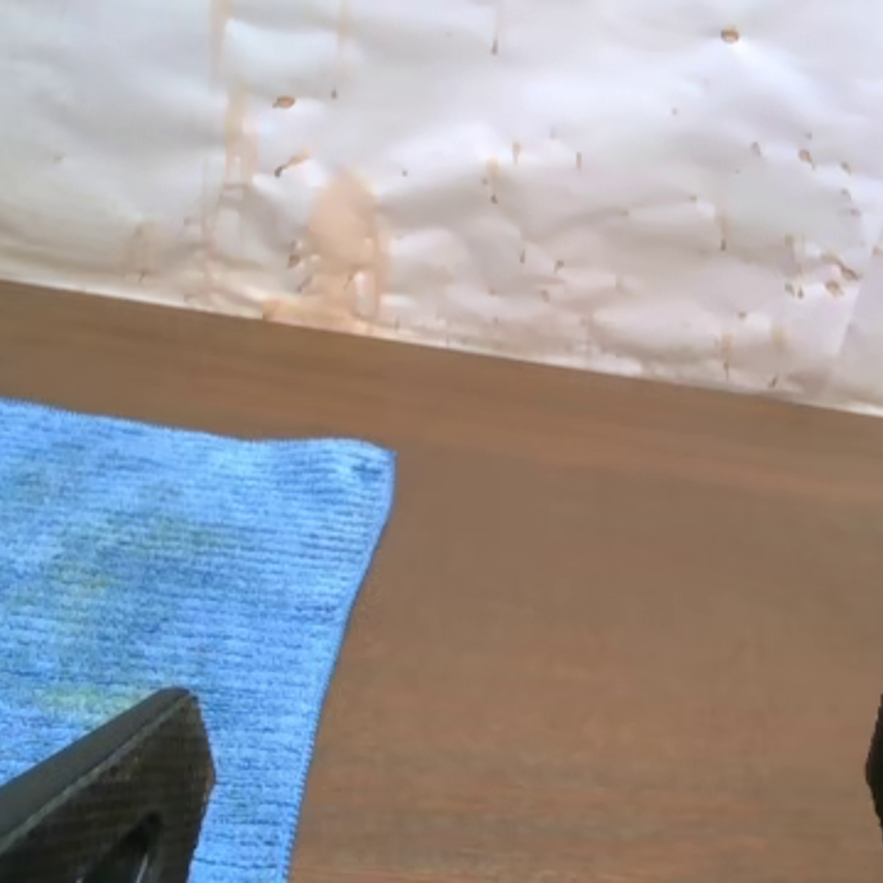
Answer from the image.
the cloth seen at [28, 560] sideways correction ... 9 in to the left.
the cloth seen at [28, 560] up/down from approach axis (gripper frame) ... 5 in down.
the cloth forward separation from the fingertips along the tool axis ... 8 in.
